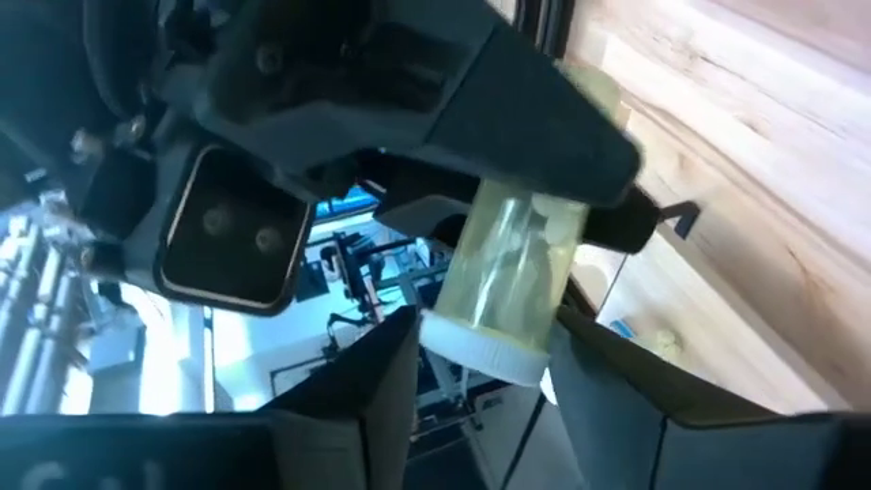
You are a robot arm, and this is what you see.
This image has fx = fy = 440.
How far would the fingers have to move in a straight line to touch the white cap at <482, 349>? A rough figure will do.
16 mm
